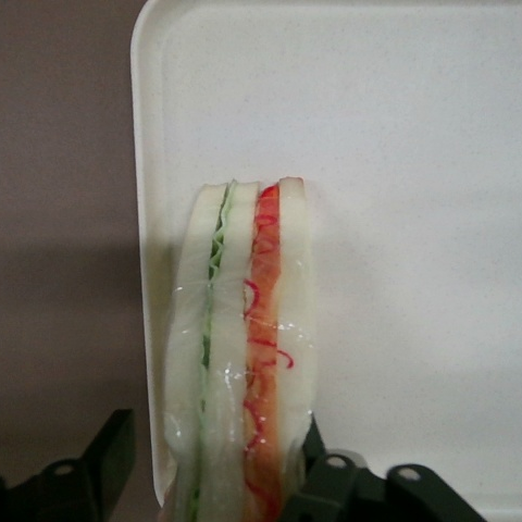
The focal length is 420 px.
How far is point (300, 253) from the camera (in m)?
0.176
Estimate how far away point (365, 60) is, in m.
0.189
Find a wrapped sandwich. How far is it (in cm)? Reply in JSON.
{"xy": [243, 359], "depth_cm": 14.2}
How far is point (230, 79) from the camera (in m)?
0.191
